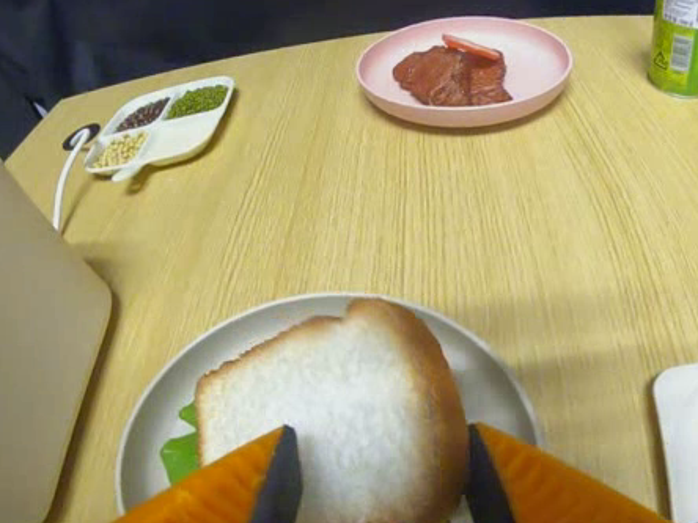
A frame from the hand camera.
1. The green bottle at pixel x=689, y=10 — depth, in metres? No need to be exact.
0.31 metres.
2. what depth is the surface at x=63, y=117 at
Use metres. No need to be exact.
0.63 metres.
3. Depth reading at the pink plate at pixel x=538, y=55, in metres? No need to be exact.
0.46 metres.
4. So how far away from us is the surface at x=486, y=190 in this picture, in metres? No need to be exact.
0.36 metres.
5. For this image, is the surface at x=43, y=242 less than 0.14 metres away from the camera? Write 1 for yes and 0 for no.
0
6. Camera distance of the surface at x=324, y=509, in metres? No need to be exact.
0.14 metres.
